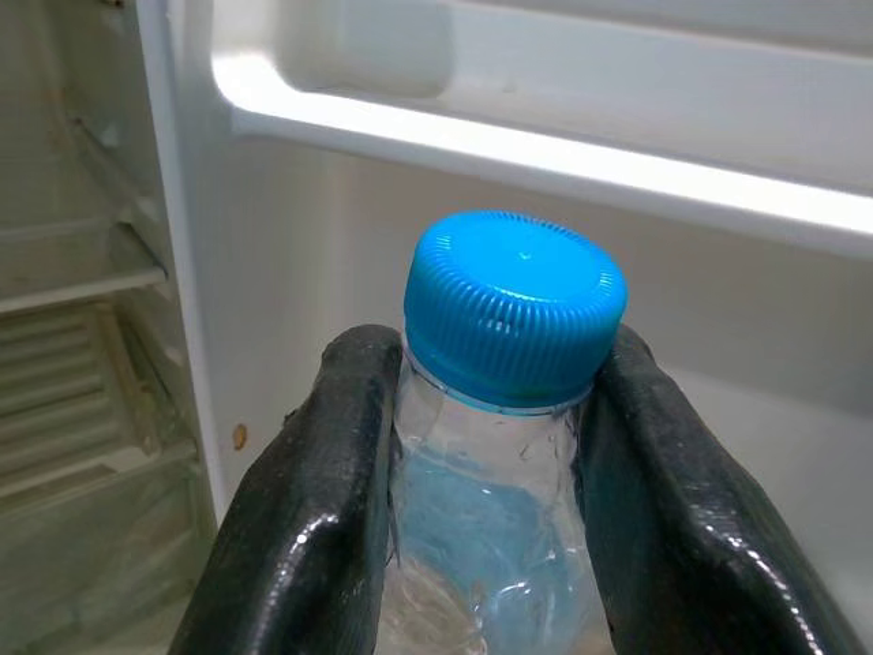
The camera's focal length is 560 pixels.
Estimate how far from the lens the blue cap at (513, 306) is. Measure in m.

It's 0.07m away.

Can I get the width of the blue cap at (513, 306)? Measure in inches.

About 1in across.

